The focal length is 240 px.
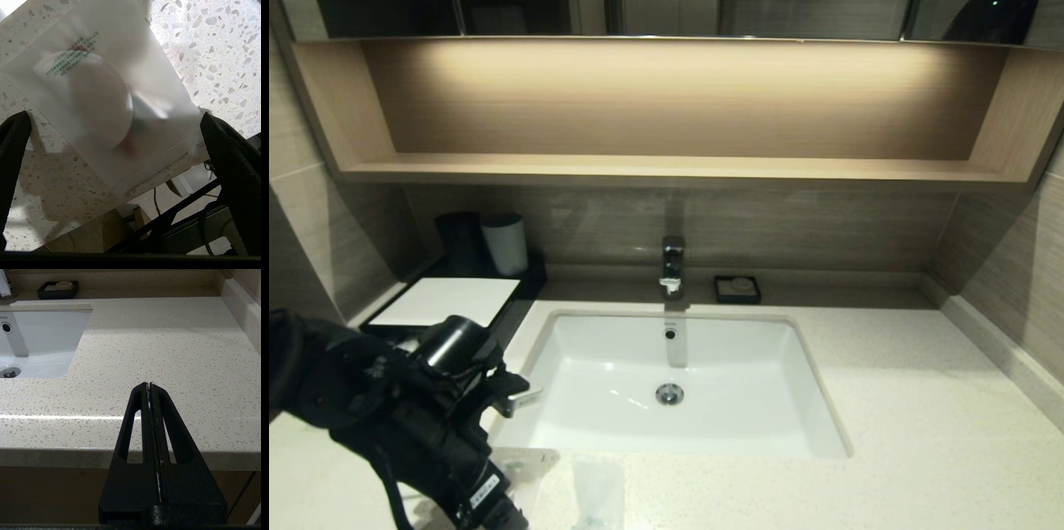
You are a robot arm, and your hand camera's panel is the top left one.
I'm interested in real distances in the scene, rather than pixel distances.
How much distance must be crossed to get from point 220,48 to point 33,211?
0.480 feet

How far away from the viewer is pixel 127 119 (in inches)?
4.82

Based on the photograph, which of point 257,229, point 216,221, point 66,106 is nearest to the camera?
point 257,229

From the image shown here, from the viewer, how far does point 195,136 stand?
0.14 meters

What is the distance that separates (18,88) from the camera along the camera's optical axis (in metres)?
0.11

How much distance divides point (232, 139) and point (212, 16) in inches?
2.28

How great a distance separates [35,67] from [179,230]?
0.827 ft

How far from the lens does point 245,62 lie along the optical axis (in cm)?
12.9

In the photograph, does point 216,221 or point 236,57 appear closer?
point 236,57

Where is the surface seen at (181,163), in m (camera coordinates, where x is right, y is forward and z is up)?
(0.030, 0.149, -0.020)

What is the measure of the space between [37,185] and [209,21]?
0.13 metres

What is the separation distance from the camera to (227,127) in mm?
125

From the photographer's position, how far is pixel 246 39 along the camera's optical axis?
12.4 cm

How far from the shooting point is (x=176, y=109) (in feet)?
0.42

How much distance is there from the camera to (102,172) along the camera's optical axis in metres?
0.14

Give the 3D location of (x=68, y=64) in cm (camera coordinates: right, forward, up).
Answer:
(-2.8, 10.5, 3.0)

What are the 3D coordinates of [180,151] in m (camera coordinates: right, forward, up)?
(0.028, 0.141, -0.012)

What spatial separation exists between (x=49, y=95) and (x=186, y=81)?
0.229 feet

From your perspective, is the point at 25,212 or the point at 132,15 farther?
the point at 25,212

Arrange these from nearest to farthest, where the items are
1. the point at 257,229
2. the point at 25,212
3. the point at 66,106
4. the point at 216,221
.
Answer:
the point at 257,229 → the point at 66,106 → the point at 25,212 → the point at 216,221

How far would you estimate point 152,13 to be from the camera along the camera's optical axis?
0.360ft

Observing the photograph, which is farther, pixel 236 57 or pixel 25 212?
pixel 25 212
